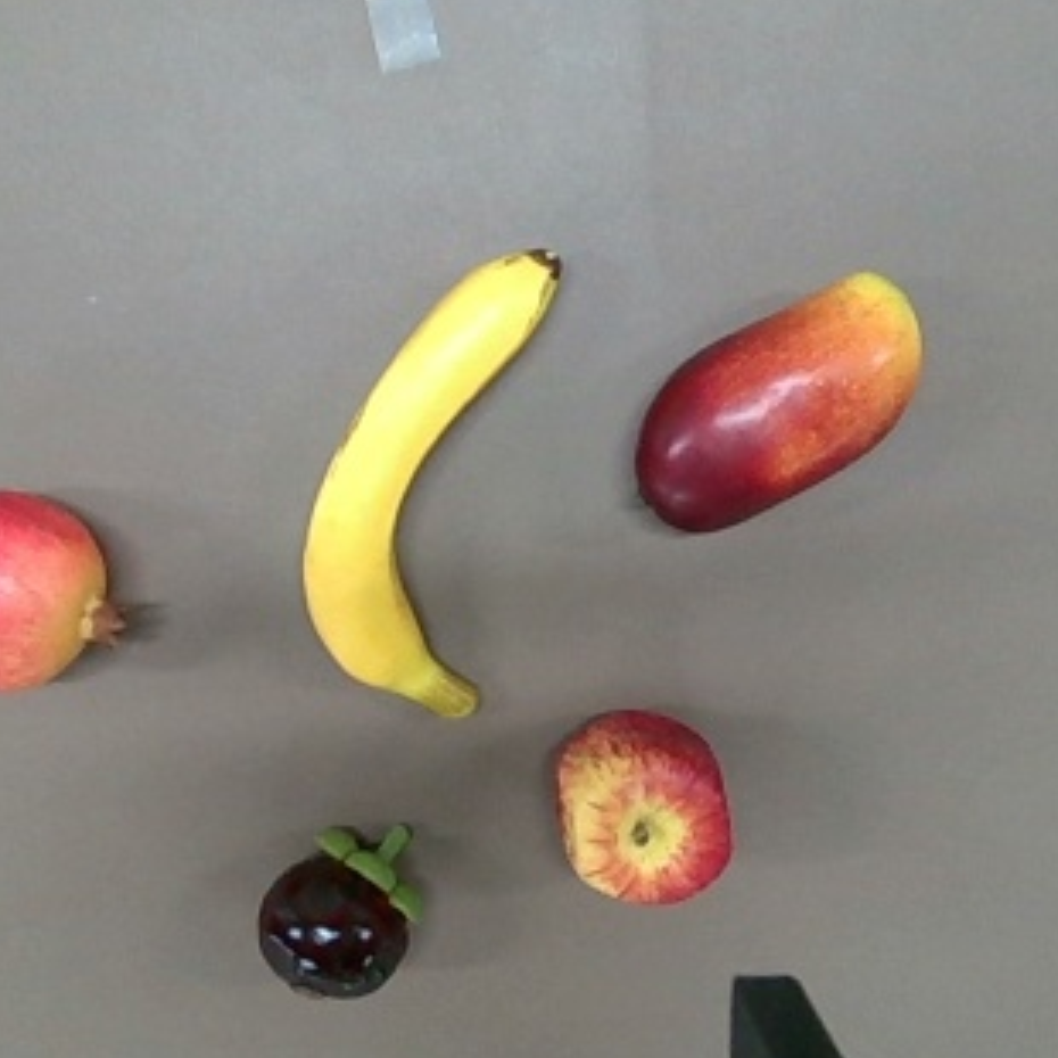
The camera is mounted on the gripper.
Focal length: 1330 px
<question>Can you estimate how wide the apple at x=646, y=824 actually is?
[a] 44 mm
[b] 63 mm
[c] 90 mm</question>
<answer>[b]</answer>
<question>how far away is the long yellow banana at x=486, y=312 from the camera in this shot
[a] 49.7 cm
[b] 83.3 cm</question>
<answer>[a]</answer>
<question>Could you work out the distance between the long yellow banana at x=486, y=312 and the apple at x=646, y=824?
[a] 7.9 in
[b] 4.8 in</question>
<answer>[a]</answer>
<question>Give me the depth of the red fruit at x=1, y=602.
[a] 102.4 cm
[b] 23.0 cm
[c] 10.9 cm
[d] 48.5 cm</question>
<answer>[d]</answer>
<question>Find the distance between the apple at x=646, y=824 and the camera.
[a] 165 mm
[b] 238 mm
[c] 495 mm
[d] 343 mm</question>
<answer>[c]</answer>
